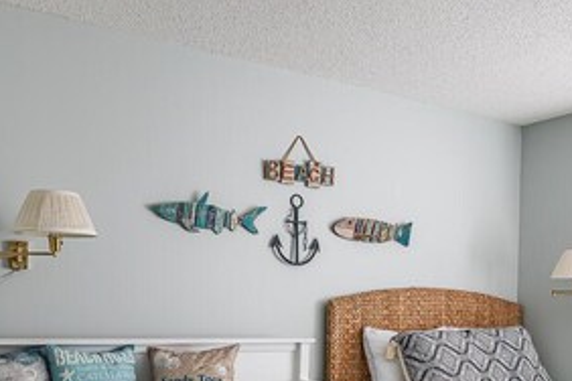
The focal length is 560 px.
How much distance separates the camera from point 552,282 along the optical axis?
12.1ft

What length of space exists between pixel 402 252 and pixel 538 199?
1.11 metres

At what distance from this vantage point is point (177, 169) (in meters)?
2.65

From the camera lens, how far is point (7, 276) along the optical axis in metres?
2.17

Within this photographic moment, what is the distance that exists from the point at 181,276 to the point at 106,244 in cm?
38

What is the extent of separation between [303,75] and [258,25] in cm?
58

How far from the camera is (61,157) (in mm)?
2375

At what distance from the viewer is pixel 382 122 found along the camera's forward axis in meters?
3.39

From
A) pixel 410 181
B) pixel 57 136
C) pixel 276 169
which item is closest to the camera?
pixel 57 136

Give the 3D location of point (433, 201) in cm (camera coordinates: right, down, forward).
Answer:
(86, 10, 353)

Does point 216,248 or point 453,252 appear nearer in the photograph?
point 216,248

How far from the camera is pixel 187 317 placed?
2.56m

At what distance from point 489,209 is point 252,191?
1.75 m

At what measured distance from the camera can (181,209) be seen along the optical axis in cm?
260

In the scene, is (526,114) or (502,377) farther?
(526,114)

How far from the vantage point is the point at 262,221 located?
2868 mm

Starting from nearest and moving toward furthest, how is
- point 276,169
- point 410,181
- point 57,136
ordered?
point 57,136
point 276,169
point 410,181

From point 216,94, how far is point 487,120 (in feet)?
6.37

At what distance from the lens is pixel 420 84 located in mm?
3305

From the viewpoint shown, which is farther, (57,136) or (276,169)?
(276,169)

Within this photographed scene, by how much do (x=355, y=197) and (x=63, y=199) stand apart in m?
1.67

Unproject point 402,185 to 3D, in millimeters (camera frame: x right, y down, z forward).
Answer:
(654, -1, 3410)

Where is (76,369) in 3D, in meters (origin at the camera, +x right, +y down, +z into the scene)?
(-0.78, 0.67, 1.94)
